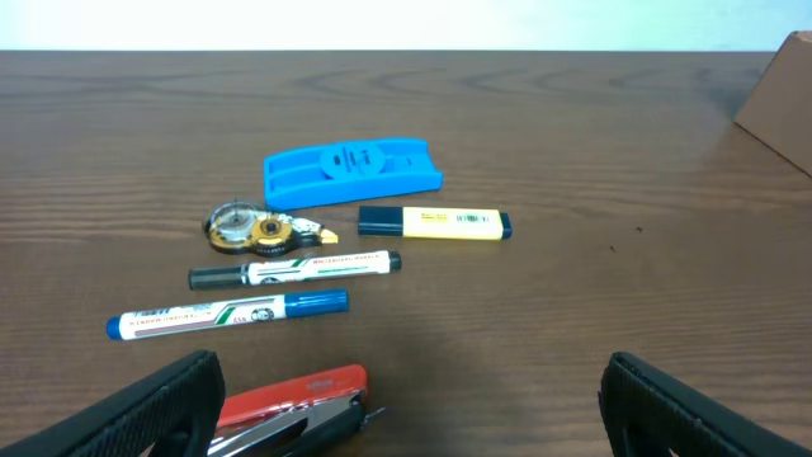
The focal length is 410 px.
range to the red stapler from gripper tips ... 133mm.
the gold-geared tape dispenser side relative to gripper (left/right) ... Left.
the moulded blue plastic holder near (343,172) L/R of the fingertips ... Left.
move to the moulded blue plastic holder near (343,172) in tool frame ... Left 52mm, down 32mm, forward 245mm.
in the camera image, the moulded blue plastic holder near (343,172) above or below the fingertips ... Above.
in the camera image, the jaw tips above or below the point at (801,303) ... Below.
